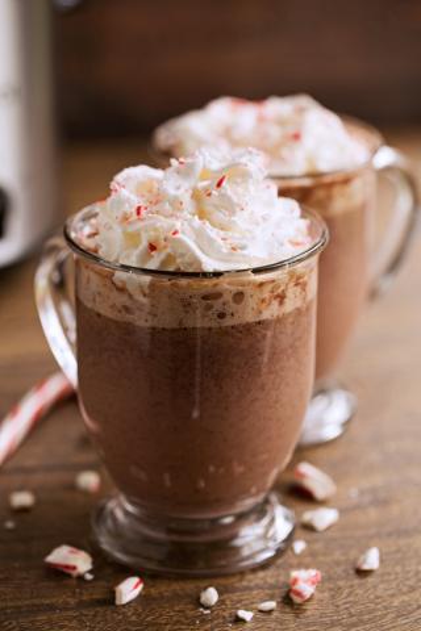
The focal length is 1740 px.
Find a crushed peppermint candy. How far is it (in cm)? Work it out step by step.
Position in the image: (70, 560)
Opposite edges: (46, 556), (91, 564)
Size in the image = sqrt((91 - 46)^2 + (564 - 556)^2) = 46 px
Real size ≈ 1.5 cm
Distance from the camera = focal length * real size / size in the image = 1740 * 1.5 / 46 = 56.7 cm
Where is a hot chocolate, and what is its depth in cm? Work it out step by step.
Position in the image: (192, 355)
Opposite edges: (192, 572), (196, 154)
Size in the image = sqrt((196 - 192)^2 + (572 - 154)^2) = 418 px
Real size ≈ 13.7 cm
Distance from the camera = focal length * real size / size in the image = 1740 * 13.7 / 418 = 57.0 cm
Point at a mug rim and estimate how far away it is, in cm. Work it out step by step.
Position in the image: (195, 275)
Opposite edges: (69, 246), (319, 251)
Size in the image = sqrt((319 - 69)^2 + (251 - 246)^2) = 250 px
Real size ≈ 8.3 cm
Distance from the camera = focal length * real size / size in the image = 1740 * 8.3 / 250 = 57.8 cm
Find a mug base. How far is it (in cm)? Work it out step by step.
Position in the image: (192, 539)
Opposite edges: (95, 537), (290, 539)
Size in the image = sqrt((290 - 95)^2 + (539 - 537)^2) = 195 px
Real size ≈ 6.8 cm
Distance from the camera = focal length * real size / size in the image = 1740 * 6.8 / 195 = 60.7 cm
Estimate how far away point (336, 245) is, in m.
0.663
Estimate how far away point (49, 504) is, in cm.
62.7
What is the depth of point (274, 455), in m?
0.594
